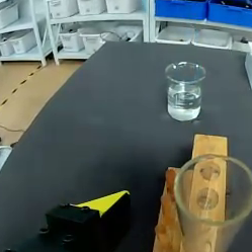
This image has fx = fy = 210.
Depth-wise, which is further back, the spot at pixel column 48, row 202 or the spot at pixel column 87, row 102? The spot at pixel column 87, row 102
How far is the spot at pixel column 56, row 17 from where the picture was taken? 201.3 centimeters
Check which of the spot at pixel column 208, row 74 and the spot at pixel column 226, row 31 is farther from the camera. The spot at pixel column 226, row 31
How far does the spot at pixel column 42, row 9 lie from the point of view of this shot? 247.2 centimeters
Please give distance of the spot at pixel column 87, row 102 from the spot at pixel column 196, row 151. 29.3 centimeters
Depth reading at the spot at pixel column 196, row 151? 20.2 centimeters
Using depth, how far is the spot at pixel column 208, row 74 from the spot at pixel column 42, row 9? 284.2 centimeters
